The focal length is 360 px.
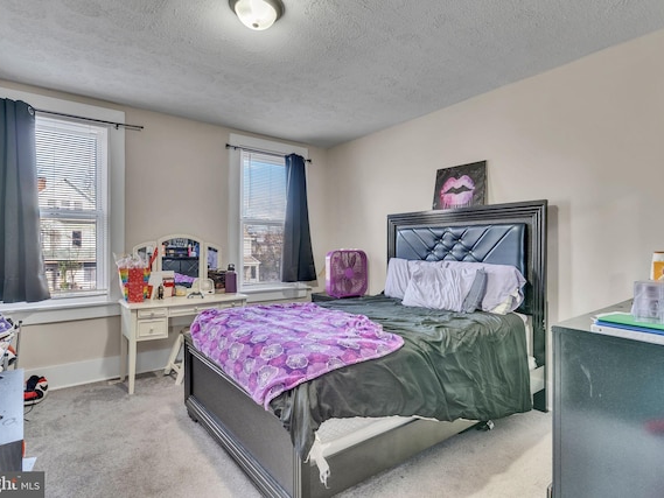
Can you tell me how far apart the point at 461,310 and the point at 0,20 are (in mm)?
3508

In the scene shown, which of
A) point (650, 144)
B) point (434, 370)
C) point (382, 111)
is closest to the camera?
point (434, 370)

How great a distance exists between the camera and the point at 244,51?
2482 millimetres

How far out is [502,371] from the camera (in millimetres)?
2246

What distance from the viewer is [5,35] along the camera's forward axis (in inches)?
91.4

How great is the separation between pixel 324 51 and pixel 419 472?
8.78ft

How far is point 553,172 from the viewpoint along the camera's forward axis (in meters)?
2.74

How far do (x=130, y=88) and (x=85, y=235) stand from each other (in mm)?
1389

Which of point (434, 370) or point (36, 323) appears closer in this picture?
point (434, 370)

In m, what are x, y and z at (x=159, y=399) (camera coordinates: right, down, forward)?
(-1.39, 1.22, 2.92)

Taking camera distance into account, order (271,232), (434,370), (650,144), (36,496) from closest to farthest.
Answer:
1. (36,496)
2. (434,370)
3. (650,144)
4. (271,232)

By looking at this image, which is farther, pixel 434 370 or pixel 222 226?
pixel 222 226

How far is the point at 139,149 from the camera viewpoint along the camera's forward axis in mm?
3548

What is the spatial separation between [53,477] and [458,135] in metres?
3.80

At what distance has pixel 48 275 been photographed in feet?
10.4

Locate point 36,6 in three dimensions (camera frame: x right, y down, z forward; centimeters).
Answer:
(-165, -136, 203)

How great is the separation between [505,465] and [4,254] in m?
3.83

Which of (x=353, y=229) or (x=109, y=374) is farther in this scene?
(x=353, y=229)

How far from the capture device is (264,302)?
431 centimetres

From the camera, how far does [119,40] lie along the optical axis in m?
2.35

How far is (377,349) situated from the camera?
5.80 ft

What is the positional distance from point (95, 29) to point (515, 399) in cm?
350

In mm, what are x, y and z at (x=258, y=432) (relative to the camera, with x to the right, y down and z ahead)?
(-368, 920, 1807)
